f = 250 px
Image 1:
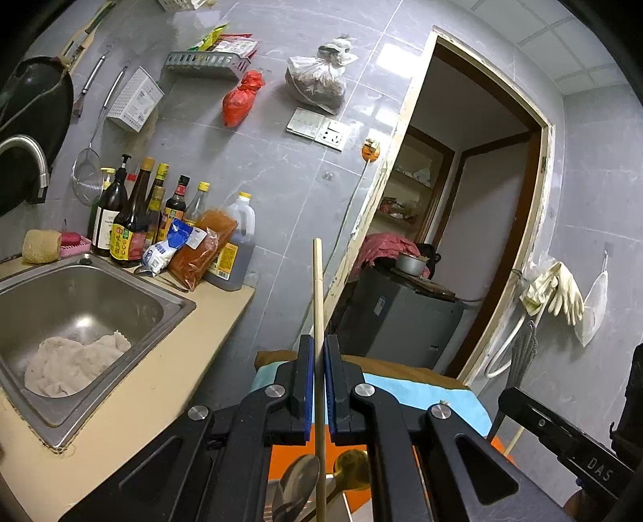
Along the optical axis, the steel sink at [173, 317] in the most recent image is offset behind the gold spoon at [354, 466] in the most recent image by 279 mm.
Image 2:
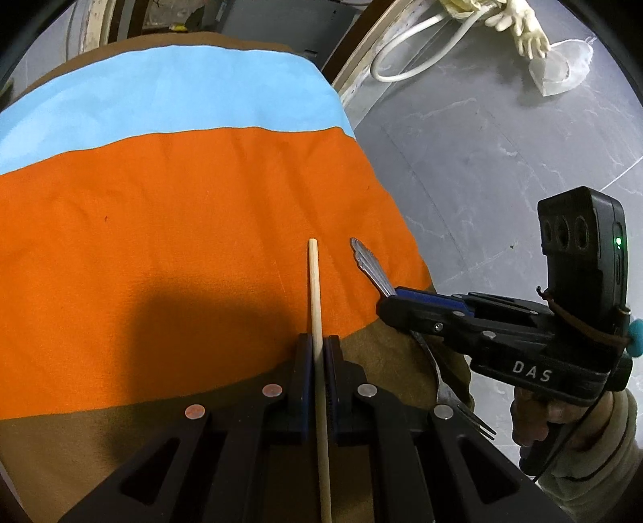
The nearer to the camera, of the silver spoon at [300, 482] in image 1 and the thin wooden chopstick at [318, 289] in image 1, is the silver spoon.
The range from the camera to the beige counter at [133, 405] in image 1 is 193 mm.
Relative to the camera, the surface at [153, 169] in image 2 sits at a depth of 108 mm.
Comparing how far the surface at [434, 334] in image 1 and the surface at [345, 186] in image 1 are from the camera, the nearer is the surface at [345, 186] in image 1.
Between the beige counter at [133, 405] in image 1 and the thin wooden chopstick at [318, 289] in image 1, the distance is 255 mm.
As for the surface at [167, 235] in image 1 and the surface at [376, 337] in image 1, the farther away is the surface at [376, 337] in image 1.
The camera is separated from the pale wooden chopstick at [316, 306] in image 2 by 124 mm.
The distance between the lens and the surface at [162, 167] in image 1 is 554 mm.
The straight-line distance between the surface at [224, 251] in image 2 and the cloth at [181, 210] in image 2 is 33 mm.
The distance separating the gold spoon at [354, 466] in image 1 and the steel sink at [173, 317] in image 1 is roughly 400 mm.
